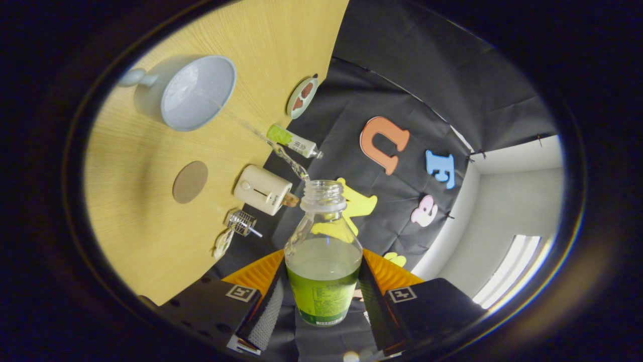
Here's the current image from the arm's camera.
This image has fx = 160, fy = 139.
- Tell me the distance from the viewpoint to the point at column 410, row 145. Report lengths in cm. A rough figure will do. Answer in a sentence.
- It's about 84 cm away.
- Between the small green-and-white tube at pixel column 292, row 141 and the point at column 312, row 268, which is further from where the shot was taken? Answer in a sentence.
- The small green-and-white tube at pixel column 292, row 141 is deeper.
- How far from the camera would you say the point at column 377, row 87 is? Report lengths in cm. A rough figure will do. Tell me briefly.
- 72 cm or so.
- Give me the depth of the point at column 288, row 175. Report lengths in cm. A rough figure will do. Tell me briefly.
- Close to 75 cm.
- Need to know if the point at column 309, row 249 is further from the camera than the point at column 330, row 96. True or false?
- false
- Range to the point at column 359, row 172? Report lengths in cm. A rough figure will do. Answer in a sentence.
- That's 81 cm.
